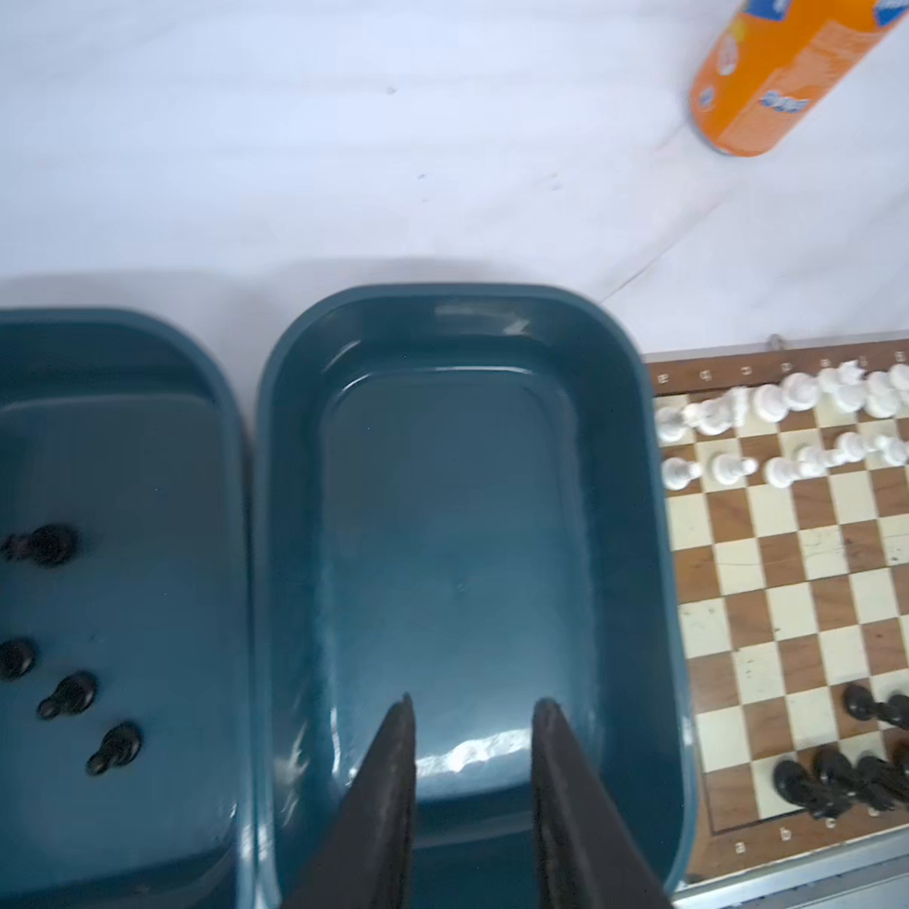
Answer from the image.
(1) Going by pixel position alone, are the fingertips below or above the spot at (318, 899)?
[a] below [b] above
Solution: b
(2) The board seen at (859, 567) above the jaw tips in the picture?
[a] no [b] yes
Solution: b
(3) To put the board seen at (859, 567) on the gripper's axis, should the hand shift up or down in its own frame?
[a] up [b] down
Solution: b
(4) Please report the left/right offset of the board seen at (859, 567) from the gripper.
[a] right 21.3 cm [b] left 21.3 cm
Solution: a
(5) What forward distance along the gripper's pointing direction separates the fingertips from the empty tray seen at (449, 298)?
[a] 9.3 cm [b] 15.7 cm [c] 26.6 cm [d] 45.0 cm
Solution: b
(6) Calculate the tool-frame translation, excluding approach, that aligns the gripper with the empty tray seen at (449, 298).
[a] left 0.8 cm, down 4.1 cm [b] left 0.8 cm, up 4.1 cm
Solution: b
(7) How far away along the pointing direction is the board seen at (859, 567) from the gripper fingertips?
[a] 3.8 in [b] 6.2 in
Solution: b
